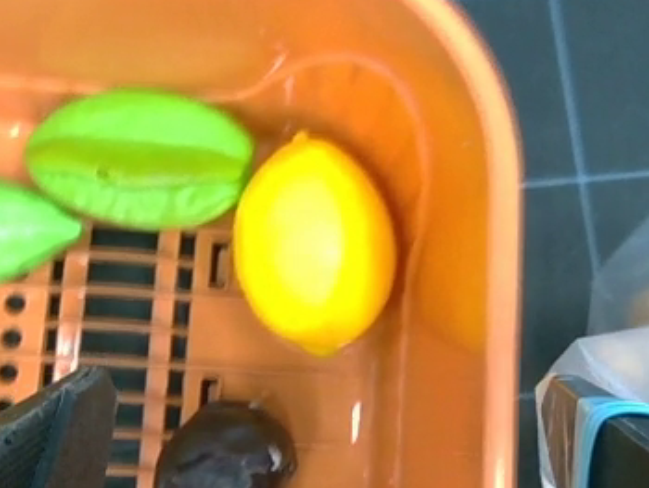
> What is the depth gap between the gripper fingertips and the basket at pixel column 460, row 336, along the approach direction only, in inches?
1.9 in
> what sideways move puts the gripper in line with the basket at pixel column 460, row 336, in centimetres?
right by 3.8 cm
